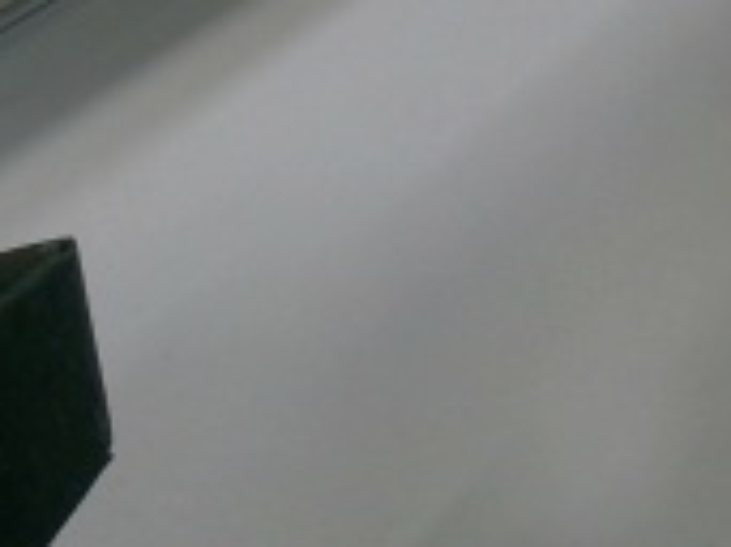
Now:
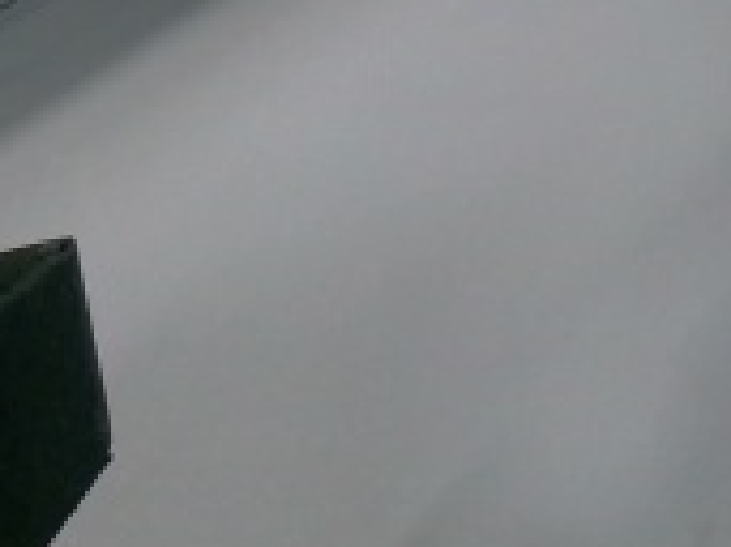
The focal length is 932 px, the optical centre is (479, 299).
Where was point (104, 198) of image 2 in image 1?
[108, 215]
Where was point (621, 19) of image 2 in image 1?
[626, 37]
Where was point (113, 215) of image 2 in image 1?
[116, 231]
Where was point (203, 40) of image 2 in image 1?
[210, 57]
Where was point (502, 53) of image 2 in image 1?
[506, 70]
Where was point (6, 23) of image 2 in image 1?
[16, 40]
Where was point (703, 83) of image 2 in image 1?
[706, 100]
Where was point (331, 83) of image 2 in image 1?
[337, 100]
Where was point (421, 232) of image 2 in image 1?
[425, 249]
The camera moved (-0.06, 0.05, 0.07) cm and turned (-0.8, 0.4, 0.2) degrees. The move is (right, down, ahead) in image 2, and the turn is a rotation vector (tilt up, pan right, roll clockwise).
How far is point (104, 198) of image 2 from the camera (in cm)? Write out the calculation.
Same point in image 1: (108, 215)
Lens distortion: small
Without the rotation = (108, 215) rotated by (0.8, -0.4, -0.2) degrees = (100, 203)
Disparity in y = 203 - 198 = 5 px, too small to triangulate
Depth ≈ 19.0 cm
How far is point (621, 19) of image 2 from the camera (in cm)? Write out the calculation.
Same point in image 1: (626, 37)
Lens distortion: small
Without the rotation = (626, 37) rotated by (0.8, -0.4, -0.2) degrees = (619, 23)
Disparity in y = 23 - 19 = 4 px, too small to triangulate
Depth ≈ 21.6 cm
